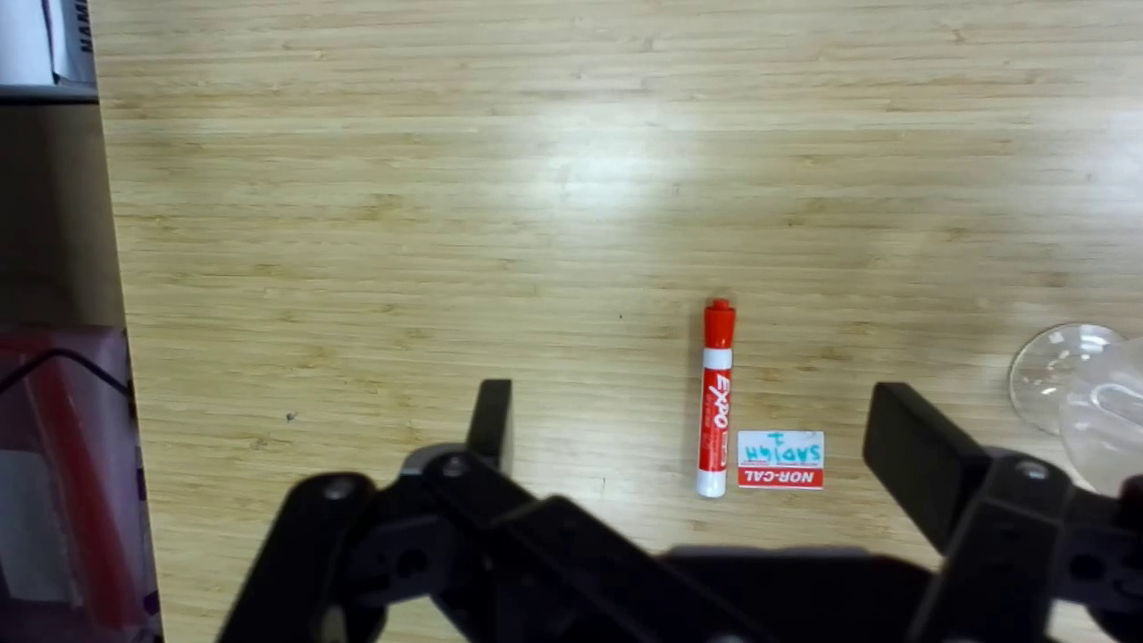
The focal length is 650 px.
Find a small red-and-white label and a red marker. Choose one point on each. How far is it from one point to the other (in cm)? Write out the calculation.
Small red-and-white label: pixel (781, 460), depth ≈ 40.7 cm
Red marker: pixel (714, 419), depth ≈ 38.9 cm
Difference across the image ≈ 5.4 cm
Depth difference = 40.7 - 38.9 = 1.8 cm
Total distance = √(difference across the image² + depth difference²) = √(5.4² + 1.8²) = 5.7 cm
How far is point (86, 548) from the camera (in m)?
0.766
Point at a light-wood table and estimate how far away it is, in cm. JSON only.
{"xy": [356, 223], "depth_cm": 42.4}
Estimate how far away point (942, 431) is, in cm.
13.0
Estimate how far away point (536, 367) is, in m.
0.421
